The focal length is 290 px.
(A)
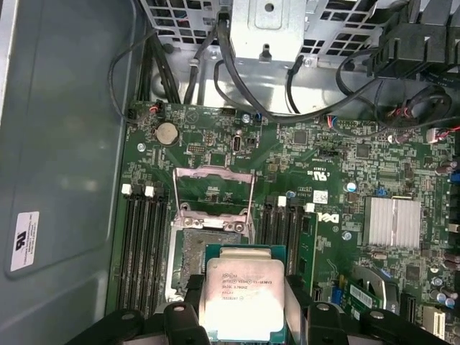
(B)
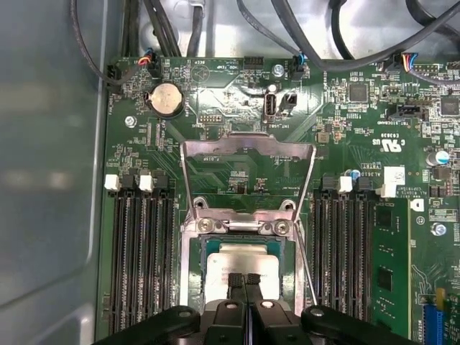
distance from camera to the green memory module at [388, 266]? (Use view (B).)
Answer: 15.5cm.
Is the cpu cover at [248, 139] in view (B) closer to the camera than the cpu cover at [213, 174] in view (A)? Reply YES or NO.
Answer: YES.
